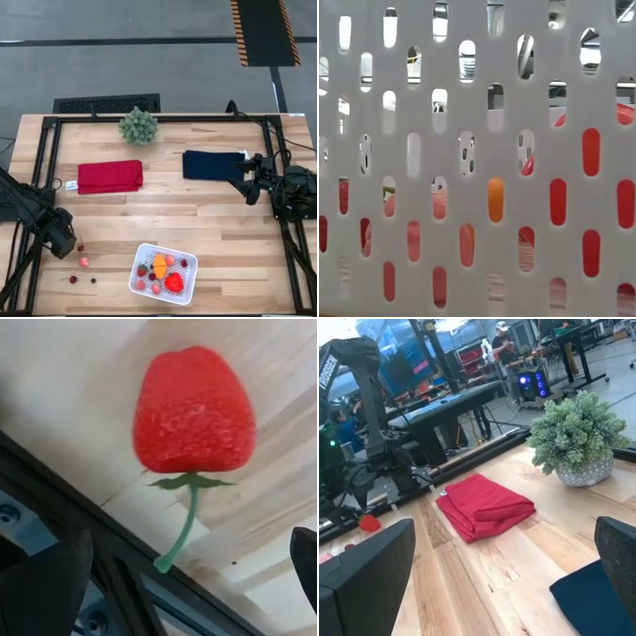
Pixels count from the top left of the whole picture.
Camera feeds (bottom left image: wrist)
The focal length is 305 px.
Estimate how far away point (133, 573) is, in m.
0.141
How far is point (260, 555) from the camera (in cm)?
17.0
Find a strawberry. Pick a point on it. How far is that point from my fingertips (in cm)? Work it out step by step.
Where the fingertips would meet: at (190, 542), depth ≈ 11.0 cm
Strawberry: at (193, 410), depth ≈ 8.4 cm
Forward = object depth - fingertip depth = 8.4 - 11.0 = -2.6 cm
Right of the fingertips ≈ -0.1 cm
Down from the fingertips ≈ -4.1 cm
Straight-line distance = √(forward² + right² + down²) = √((-2.6)² + (-0.1)² + (-4.1)²) = 4.9 cm
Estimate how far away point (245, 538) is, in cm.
16.1
